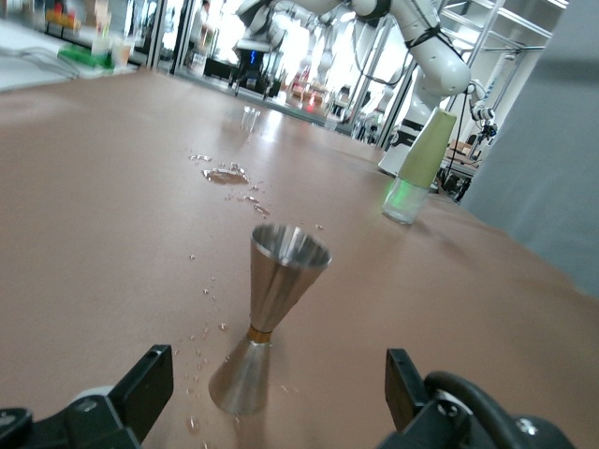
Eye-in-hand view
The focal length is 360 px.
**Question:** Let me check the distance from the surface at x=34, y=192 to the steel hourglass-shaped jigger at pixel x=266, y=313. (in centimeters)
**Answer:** 33.1cm

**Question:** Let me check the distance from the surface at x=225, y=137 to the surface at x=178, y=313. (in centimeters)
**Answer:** 69.2cm

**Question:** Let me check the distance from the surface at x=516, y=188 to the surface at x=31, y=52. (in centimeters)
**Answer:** 200.7cm

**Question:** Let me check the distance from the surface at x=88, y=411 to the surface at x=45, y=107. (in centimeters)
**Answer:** 73.7cm

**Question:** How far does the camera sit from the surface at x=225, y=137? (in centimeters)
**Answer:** 91.3cm

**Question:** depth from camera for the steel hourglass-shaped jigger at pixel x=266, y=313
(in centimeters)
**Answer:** 20.9cm

